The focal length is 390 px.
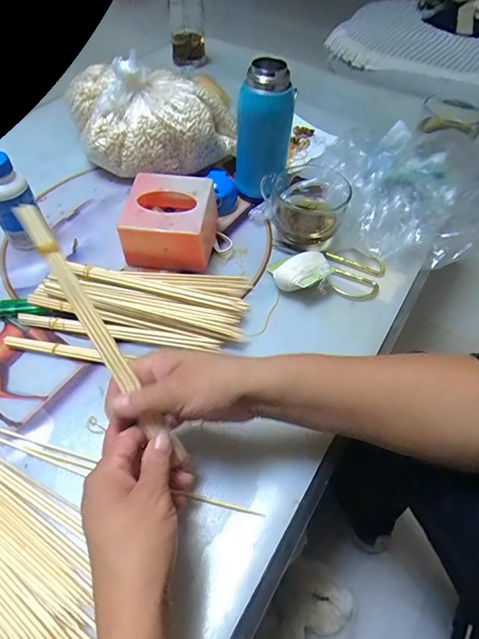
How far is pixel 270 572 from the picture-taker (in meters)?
0.341

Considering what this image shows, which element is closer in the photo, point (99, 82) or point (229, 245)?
point (229, 245)

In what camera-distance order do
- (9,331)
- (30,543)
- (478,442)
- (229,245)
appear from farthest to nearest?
(229,245) > (9,331) > (30,543) > (478,442)

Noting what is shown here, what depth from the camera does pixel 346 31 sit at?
1828 millimetres

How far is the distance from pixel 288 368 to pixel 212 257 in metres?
0.302

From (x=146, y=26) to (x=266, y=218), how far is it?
2.503 ft

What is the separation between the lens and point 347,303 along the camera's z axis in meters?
0.525

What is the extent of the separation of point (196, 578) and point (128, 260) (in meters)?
0.385

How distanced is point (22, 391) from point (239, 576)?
11.72 inches

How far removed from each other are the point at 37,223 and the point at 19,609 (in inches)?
12.16

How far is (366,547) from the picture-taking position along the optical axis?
2.350 feet

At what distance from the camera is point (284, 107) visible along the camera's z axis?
549 millimetres

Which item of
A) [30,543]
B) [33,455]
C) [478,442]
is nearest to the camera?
[478,442]

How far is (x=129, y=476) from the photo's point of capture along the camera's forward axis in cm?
28.6

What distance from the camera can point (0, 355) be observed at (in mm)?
467

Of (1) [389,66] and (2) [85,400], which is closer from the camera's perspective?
(2) [85,400]

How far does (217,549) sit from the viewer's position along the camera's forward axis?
0.349 m

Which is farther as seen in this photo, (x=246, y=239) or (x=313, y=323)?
(x=246, y=239)

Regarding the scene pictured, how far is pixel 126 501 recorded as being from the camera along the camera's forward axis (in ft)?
0.873

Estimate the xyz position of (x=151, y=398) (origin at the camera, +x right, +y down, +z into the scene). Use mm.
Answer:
(-69, 62, 307)

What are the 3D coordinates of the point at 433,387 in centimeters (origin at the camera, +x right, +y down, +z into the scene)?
(15.2, 5.3, 30.7)

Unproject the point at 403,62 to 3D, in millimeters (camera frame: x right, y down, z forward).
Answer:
(629, -985, 1502)

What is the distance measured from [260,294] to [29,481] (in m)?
0.334
